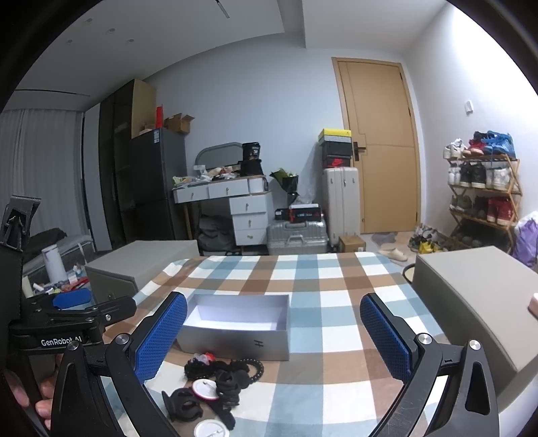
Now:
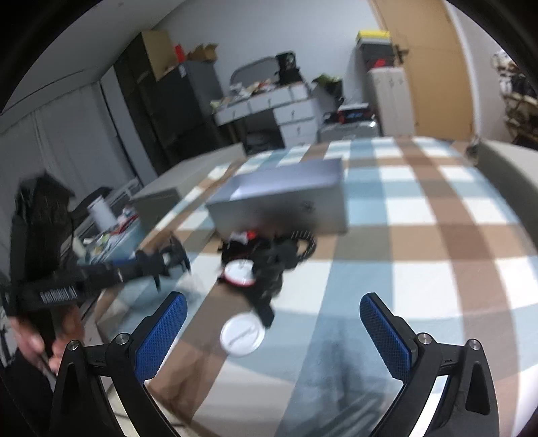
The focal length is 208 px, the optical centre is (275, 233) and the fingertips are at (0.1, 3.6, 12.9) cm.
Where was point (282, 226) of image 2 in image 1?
[236, 353]
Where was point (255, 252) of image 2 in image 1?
[219, 380]
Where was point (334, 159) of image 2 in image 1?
[282, 296]
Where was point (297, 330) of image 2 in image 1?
[252, 432]
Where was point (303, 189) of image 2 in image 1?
[255, 330]
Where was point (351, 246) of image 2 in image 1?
[291, 371]
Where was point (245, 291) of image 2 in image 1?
[209, 403]
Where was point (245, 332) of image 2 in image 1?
[215, 432]
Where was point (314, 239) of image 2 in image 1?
[262, 365]
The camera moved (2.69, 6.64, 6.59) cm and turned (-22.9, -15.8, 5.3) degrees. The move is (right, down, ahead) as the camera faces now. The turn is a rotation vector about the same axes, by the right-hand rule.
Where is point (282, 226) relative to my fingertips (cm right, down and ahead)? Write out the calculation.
In image 1: (236, 353)
Lens distortion: too large to triangulate
Estimated depth ≈ 25.5 cm
Right of the camera = (x − centre x) × depth / focal length = (282 − 275) × 25.5 / 208 = 0.9 cm
Down from the camera = (y − centre y) × depth / focal length = (226 − 233) × 25.5 / 208 = -0.9 cm
Offset = (right, down, depth) − fingertips = (0.9, -0.9, 25.5) − (0.1, 3.6, 12.9) = (0.8, -4.5, 12.6) cm
Would closing now pinch that exact spot? no
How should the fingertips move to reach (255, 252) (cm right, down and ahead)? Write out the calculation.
In image 1: (219, 380)
Lens distortion: too large to triangulate
Estimated depth ≈ 18.3 cm
Right of the camera = (x − centre x) × depth / focal length = (255 − 275) × 18.3 / 208 = -1.8 cm
Down from the camera = (y − centre y) × depth / focal length = (252 − 233) × 18.3 / 208 = 1.7 cm
Offset = (right, down, depth) − fingertips = (-1.8, 1.7, 18.3) − (0.1, 3.6, 12.9) = (-1.9, -1.9, 5.4) cm
Would closing now pinch that exact spot? no
